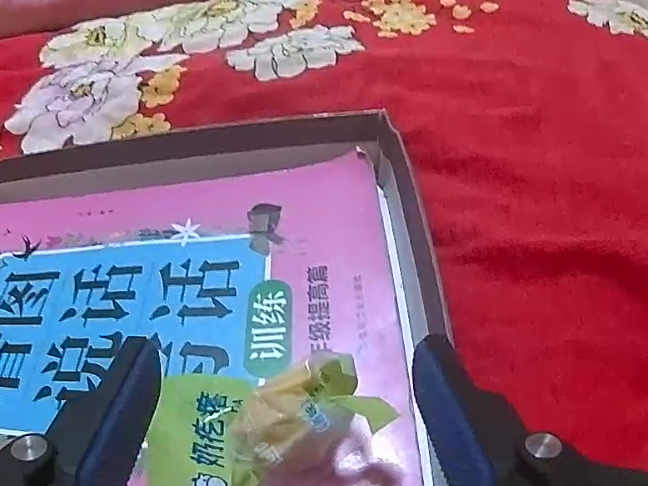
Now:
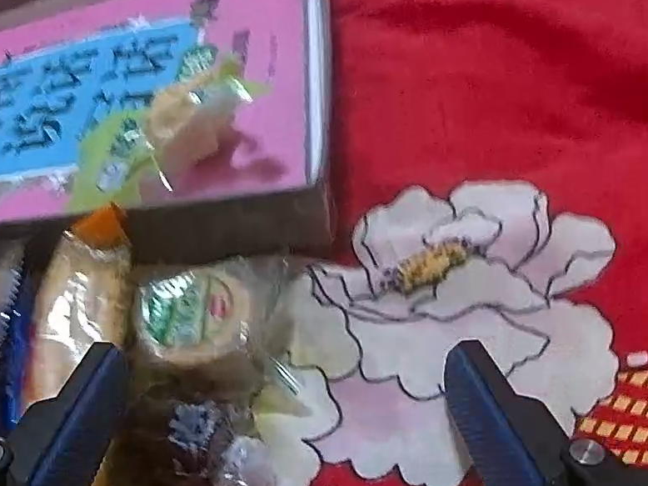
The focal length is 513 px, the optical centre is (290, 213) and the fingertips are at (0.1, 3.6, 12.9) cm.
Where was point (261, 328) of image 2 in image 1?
out of view
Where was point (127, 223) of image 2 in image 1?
out of view
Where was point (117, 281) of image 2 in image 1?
out of view
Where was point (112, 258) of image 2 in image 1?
out of view
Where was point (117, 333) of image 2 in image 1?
out of view
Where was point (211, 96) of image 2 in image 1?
[324, 417]
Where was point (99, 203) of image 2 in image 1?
out of view
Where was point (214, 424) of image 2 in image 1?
out of view
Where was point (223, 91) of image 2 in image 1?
[338, 412]
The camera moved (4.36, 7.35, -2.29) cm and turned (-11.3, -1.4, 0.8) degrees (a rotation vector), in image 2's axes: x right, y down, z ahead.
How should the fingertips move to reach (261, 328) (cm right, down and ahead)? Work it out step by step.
In image 1: out of view, so can't triangulate
Depth ≈ 14.1 cm
Right of the camera = (x - centre x) * depth / focal length = (261 - 290) * 14.1 / 513 = -0.8 cm
Down from the camera = (y - centre y) * depth / focal length = (328 - 213) * 14.1 / 513 = 3.2 cm
Offset = (right, down, depth) - fingertips = (-0.8, 3.2, 14.1) - (0.1, 3.6, 12.9) = (-0.9, -0.4, 1.2) cm
Between the fingers? maybe
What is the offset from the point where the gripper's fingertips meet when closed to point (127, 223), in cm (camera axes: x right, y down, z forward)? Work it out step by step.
In image 1: out of view, so can't triangulate
Depth ≈ 15.8 cm
Right of the camera ≈ -5.2 cm
Down from the camera ≈ 0.3 cm
Offset = (right, down, depth) - fingertips = (-5.2, 0.3, 15.8) - (0.1, 3.6, 12.9) = (-5.3, -3.3, 2.9) cm
Between the fingers? no
